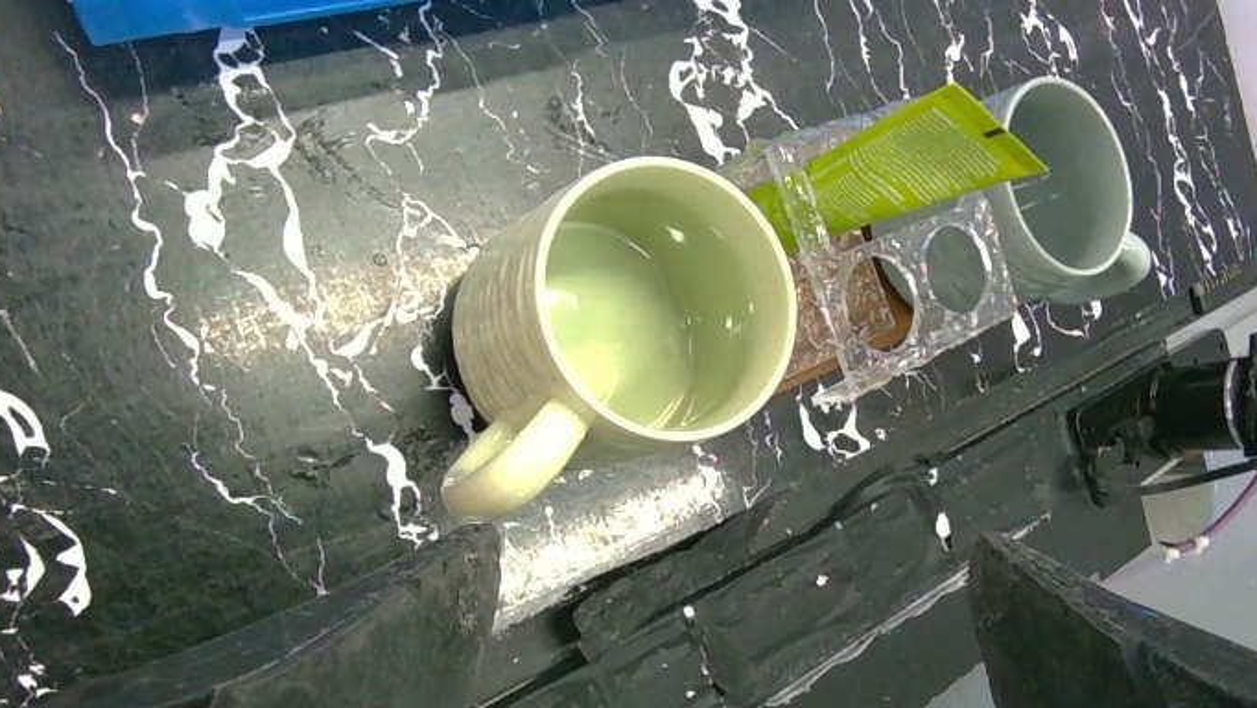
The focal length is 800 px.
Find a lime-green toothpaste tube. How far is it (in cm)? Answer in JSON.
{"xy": [939, 152], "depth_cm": 25.0}
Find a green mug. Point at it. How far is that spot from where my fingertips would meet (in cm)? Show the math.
Where the fingertips would meet: pixel (730, 545), depth: about 14.9 cm
Green mug: pixel (623, 303), depth: about 32.1 cm
Ahead = object depth - fingertip depth = 32.1 - 14.9 = 17.2 cm
Right of the fingertips: about -4.6 cm
Down from the fingertips: about -7.7 cm
Total distance = sqrt(ahead^2 + right^2 + down^2) = sqrt(17.2^2 + (-4.6)^2 + (-7.7)^2) = 19.4 cm
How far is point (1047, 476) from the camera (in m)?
0.51
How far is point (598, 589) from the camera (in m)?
0.35
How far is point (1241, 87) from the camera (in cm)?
67.2
